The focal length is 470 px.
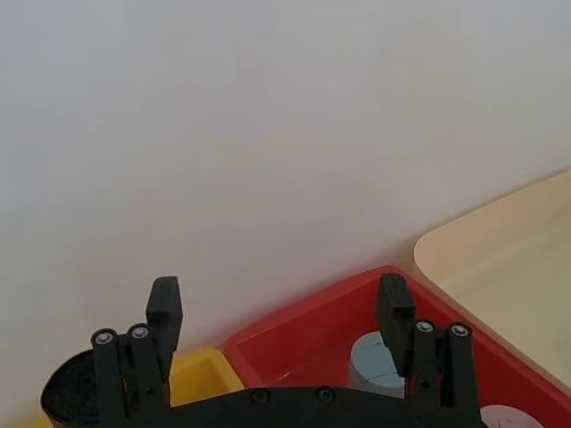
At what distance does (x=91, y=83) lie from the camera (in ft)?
0.828

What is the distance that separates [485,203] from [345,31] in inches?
11.55

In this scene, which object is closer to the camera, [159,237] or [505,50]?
[159,237]

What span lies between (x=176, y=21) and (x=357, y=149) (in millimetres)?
179

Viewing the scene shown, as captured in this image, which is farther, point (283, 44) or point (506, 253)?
point (506, 253)

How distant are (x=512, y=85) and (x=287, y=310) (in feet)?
0.999

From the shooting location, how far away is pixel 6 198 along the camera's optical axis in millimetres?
251

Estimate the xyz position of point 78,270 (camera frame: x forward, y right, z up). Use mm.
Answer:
(293, -133, -36)

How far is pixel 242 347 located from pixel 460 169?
280 mm

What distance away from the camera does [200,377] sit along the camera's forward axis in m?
0.349

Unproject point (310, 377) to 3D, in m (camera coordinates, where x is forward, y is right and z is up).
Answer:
(0.410, 0.022, -0.147)

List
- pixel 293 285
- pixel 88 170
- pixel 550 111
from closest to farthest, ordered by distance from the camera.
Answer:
1. pixel 88 170
2. pixel 293 285
3. pixel 550 111

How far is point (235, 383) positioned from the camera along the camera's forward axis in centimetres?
33.6

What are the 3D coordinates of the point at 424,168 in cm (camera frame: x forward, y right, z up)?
(44.5, 13.1, 4.2)

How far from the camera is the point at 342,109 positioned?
0.359 meters

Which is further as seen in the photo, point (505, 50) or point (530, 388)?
point (505, 50)

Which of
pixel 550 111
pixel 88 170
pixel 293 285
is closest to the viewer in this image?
pixel 88 170

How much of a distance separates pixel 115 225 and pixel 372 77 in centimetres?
21.8

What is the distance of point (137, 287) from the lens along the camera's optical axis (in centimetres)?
32.3

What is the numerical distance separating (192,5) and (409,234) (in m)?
0.310

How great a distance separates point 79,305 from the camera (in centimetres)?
30.4

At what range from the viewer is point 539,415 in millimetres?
328

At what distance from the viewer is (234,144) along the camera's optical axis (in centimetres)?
31.9
